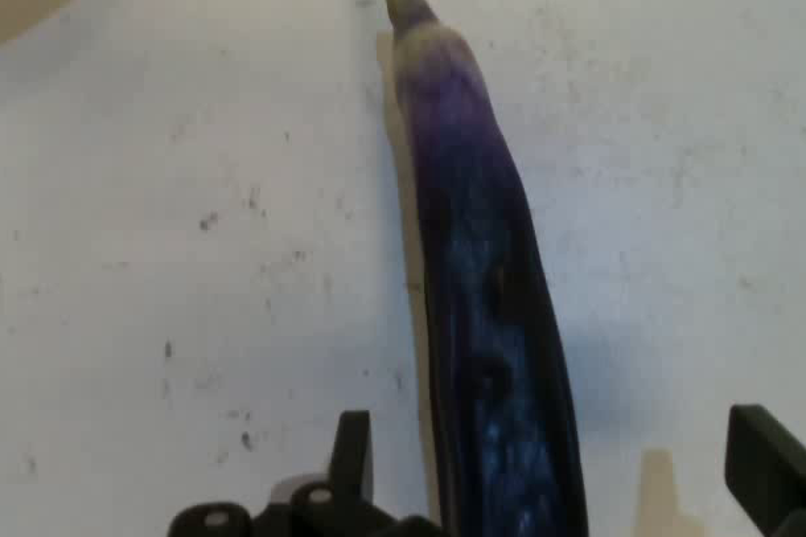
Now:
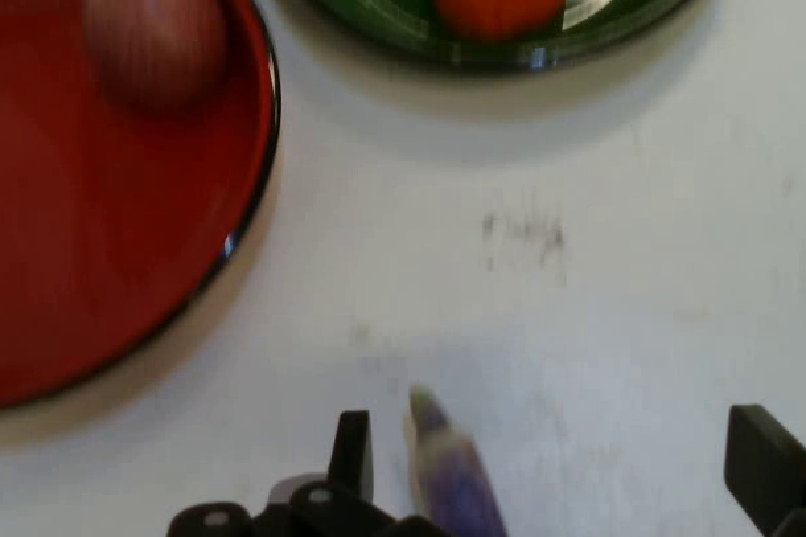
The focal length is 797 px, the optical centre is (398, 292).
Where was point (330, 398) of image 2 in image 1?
[286, 20]
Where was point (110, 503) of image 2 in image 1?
[19, 141]
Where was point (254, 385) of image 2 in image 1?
[190, 4]
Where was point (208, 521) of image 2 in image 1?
on the gripper
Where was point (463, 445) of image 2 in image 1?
[451, 40]
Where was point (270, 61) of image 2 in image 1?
out of view
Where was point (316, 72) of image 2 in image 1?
out of view
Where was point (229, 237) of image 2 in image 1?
out of view
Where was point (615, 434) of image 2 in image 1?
[631, 55]
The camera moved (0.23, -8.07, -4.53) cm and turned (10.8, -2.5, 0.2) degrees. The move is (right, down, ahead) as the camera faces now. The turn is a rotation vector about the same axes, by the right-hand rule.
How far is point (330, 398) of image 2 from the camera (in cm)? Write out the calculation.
In image 1: (286, 20)
Lens distortion: small
Without the rotation = (286, 20) rotated by (-10.8, 2.5, -0.2) degrees = (325, 181)
Shift in y = 181 - 398 = -217 px
Pixels from centre = 181 - 292 = -111 px
Depth = (focal length * move down - pixels from centre * move ahead) / shift = (797 * (-8.07) - (-111) * (-4.53)) / (-217) = (-6431.79 - 502.83) / (-217) = -6934.62 / (-217) = 32.0 cm
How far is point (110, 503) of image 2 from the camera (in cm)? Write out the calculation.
In image 1: (19, 141)
Lens distortion: small
Without the rotation = (19, 141) rotated by (-10.8, 2.5, -0.2) degrees = (67, 296)
Shift in y = 296 - 503 = -207 px
Pixels from centre = 296 - 292 = 4 px
Depth = (focal length * move down - pixels from centre * move ahead) / shift = (797 * (-8.07) - 4 * (-4.53)) / (-207) = (-6431.79 - (-18.12)) / (-207) = -6413.67 / (-207) = 31.0 cm
